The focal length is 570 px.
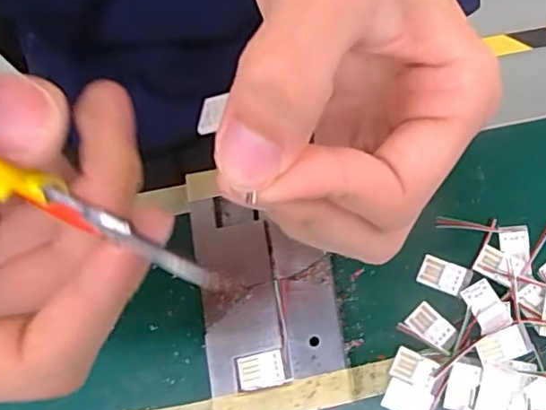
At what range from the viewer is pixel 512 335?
19.3 cm

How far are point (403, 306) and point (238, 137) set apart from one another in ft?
0.364

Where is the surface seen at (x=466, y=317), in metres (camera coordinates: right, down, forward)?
(0.072, 0.042, 0.200)

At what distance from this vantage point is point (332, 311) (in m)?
0.213

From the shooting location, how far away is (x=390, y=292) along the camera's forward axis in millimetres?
217

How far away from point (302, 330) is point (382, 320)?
0.030 metres

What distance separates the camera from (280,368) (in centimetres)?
21.2

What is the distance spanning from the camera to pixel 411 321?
0.211 meters

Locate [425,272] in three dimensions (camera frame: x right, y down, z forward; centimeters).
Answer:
(6.0, 2.6, 21.4)

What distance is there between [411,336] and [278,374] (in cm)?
5.1

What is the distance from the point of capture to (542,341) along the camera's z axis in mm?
197

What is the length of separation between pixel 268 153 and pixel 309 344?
0.327 feet

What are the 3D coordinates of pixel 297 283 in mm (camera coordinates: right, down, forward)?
(11, 30, 220)

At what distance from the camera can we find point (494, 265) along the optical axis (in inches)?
8.08

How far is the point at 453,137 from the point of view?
0.151m

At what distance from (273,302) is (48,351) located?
87mm

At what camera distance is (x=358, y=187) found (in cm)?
14.2
